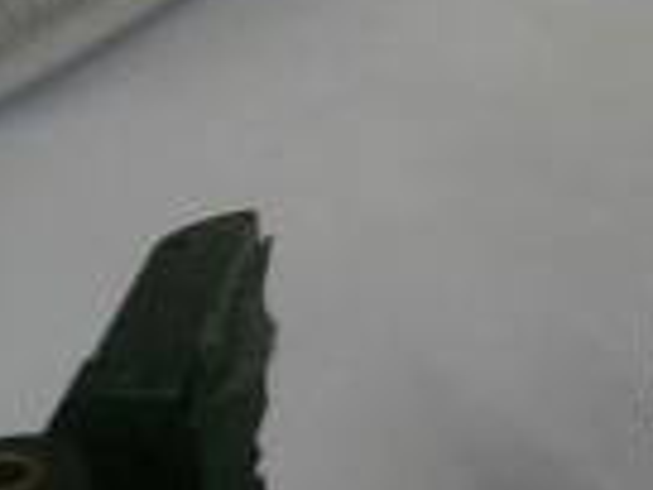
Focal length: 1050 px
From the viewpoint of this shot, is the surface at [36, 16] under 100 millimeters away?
No

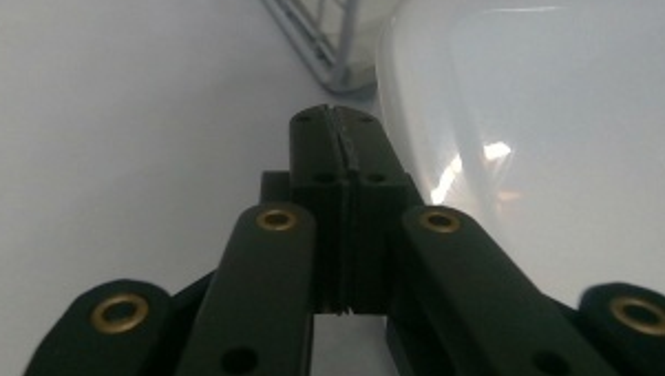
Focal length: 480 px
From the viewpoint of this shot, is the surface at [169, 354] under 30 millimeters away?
No

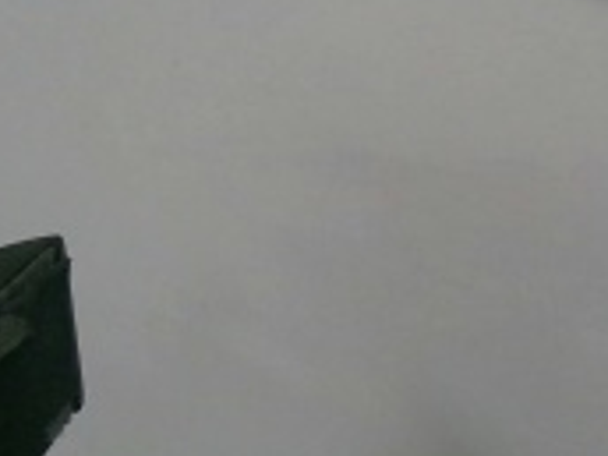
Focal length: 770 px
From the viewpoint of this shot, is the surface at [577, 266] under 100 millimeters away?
No

